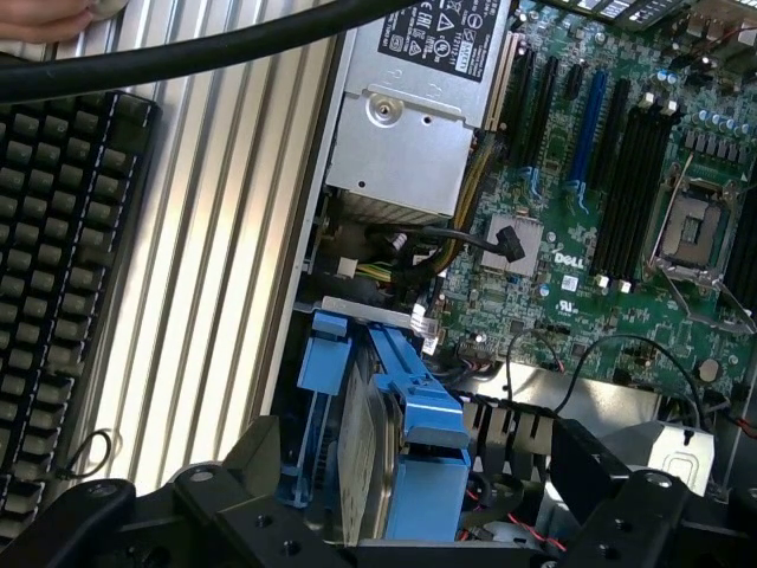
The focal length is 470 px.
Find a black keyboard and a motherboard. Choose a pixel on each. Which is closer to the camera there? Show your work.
Black keyboard: at (75, 154), depth ≈ 32.4 cm
Motherboard: at (623, 200), depth ≈ 38.7 cm
Comparison: 32.4 < 38.7
Closer: black keyboard
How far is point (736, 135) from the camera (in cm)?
39.6
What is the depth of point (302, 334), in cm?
23.3
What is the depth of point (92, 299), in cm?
33.8
